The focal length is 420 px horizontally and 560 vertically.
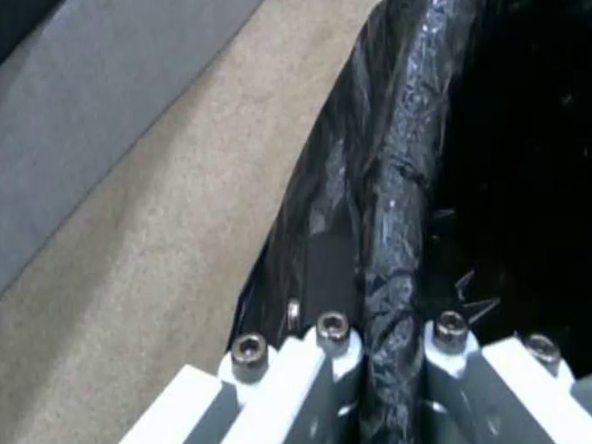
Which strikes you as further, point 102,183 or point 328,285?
point 102,183

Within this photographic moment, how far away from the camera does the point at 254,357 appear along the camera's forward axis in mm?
90

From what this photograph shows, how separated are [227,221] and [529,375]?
46.1cm

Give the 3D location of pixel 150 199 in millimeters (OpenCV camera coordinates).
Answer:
(-180, -21, 536)

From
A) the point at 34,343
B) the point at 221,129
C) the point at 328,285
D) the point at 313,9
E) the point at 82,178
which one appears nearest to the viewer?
the point at 328,285

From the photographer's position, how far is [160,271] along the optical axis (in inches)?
19.27

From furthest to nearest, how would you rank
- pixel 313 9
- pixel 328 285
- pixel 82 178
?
pixel 313 9, pixel 82 178, pixel 328 285

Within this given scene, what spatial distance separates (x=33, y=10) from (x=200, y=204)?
8.70 inches

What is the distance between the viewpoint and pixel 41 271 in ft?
1.626

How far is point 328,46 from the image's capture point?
25.65 inches

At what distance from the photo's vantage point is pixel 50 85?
1.430ft

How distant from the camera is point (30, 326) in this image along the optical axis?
1.532 ft

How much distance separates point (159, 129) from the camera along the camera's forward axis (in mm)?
586

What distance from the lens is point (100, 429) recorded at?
416 millimetres

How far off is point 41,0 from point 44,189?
156 mm

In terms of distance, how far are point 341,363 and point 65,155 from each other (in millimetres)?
483

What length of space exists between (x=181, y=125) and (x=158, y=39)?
0.295 feet

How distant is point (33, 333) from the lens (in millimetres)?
463

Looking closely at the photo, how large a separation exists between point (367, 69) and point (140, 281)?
1.343 ft

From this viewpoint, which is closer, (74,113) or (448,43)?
(448,43)

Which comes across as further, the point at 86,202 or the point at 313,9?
the point at 313,9

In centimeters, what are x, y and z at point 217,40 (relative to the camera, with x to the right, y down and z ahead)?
(-11.6, -20.3, 63.5)

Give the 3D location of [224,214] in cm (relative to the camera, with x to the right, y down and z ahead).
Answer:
(-8.6, -0.7, 52.1)
